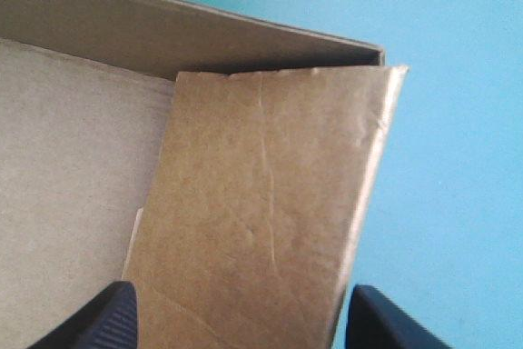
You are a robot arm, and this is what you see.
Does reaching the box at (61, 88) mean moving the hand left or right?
left
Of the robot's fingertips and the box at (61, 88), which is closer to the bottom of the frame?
the robot's fingertips
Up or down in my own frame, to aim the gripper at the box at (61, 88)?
up
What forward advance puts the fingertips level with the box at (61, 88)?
122 millimeters
